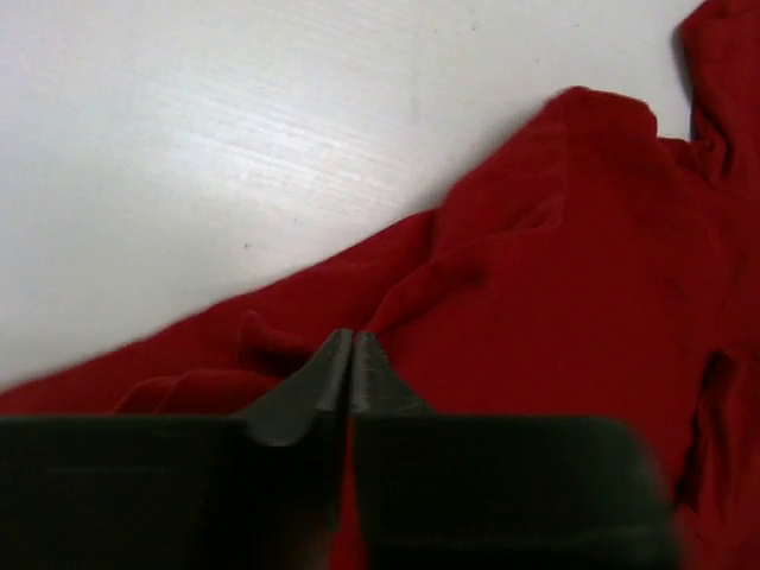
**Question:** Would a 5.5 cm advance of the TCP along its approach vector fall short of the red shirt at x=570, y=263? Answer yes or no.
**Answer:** Yes.

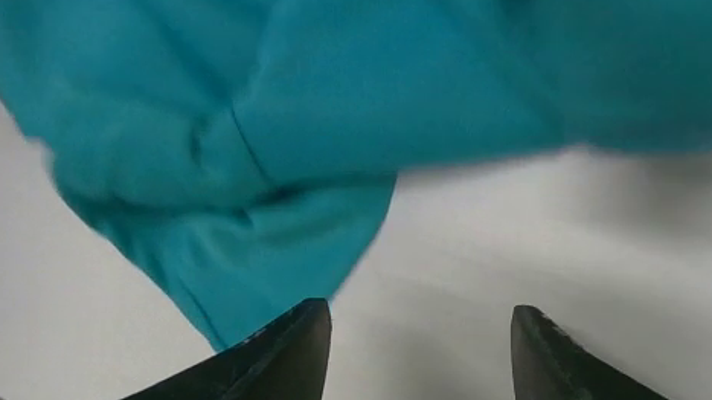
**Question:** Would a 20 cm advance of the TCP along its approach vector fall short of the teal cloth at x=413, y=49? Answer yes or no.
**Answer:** No.

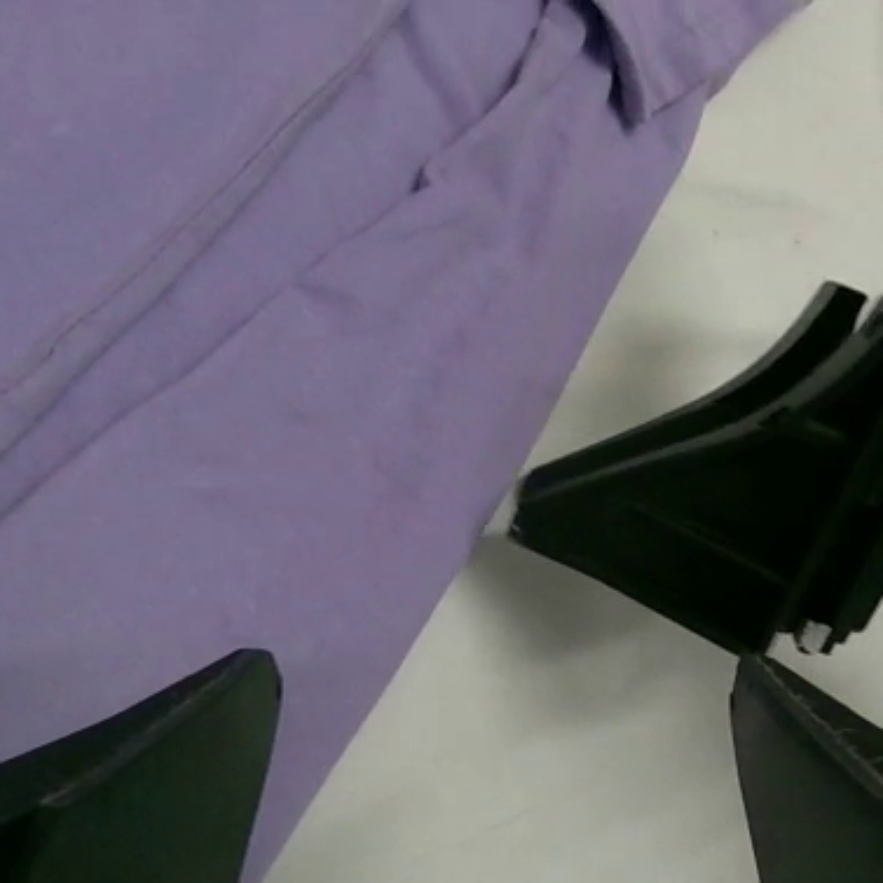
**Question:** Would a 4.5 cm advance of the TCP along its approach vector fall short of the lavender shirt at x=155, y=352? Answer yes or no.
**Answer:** Yes.

